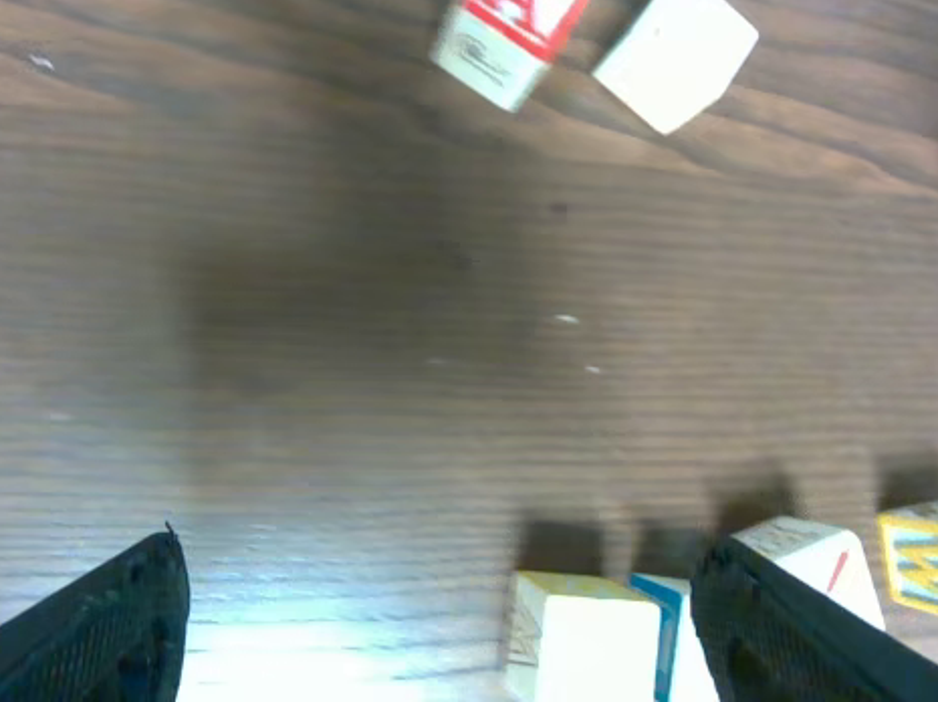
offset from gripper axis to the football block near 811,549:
Right 0.11m, down 0.06m
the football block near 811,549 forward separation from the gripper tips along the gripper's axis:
0.07m
